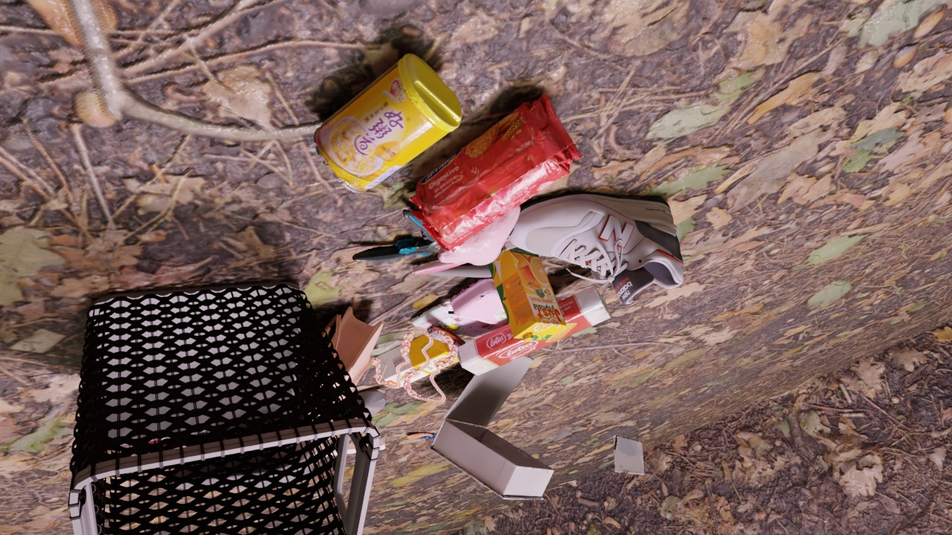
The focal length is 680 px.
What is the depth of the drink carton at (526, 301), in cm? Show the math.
Opposite edges: (506, 250), (545, 341)
Actual size across the line of sight ≈ 12.3 cm
Apparent size = √((545 - 506)² + (341 - 250)²) = 99 px
Distance from the camera = focal length × actual size / apparent size = 680 × 12.3 / 99 = 84.5 cm
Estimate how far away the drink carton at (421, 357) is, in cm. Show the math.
Opposite edges: (376, 377), (456, 346)
Actual size across the line of sight ≈ 13.2 cm
Apparent size = √((456 - 376)² + (377 - 346)²) = 86 px
Distance from the camera = focal length × actual size / apparent size = 680 × 13.2 / 86 = 104.4 cm
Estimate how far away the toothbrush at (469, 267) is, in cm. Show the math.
Opposite edges: (413, 273), (513, 247)
Actual size across the line of sight ≈ 12.5 cm
Apparent size = √((513 - 413)² + (273 - 247)²) = 103 px
Distance from the camera = focal length × actual size / apparent size = 680 × 12.5 / 103 = 82.5 cm
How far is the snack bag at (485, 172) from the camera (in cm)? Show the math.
Opposite edges: (417, 224), (563, 126)
Actual size across the line of sight ≈ 16.6 cm
Apparent size = √((563 - 417)² + (224 - 126)²) = 176 px
Distance from the camera = focal length × actual size / apparent size = 680 × 16.6 / 176 = 64.1 cm
